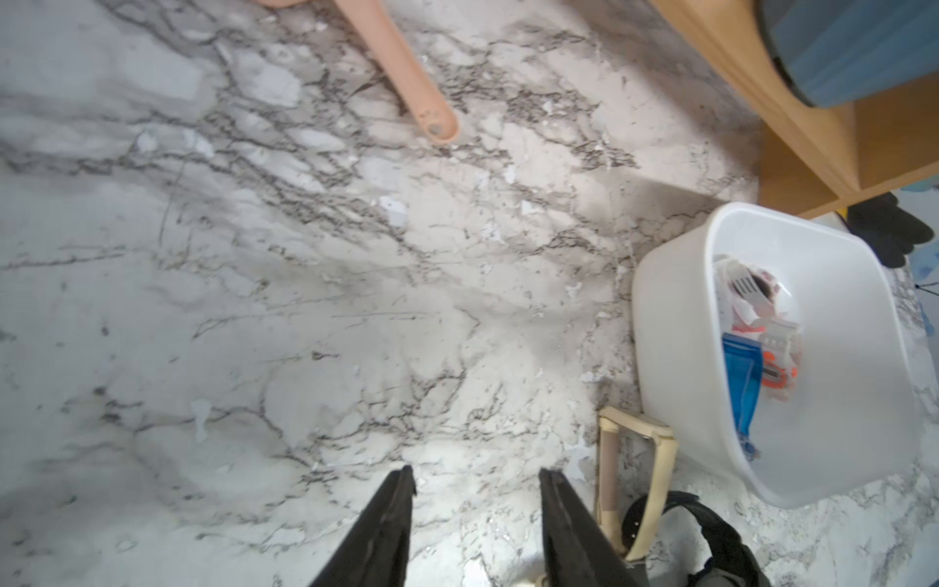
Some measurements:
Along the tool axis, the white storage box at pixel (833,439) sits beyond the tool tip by 12.5 centimeters.
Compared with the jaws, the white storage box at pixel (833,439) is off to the right.
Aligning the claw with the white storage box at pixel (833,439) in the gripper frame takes 28.7 centimeters right and 12.4 centimeters down.
